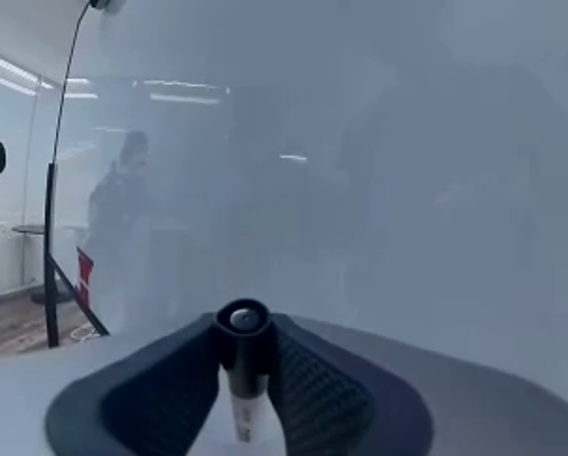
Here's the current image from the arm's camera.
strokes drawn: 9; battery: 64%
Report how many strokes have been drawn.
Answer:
9 strokes have been drawn.
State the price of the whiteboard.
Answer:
Can't tell from the photo.
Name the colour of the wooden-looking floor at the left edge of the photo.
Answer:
The floor is brown.
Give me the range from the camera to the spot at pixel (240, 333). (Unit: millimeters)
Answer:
102
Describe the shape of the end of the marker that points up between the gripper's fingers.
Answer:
The end of the marker is round.
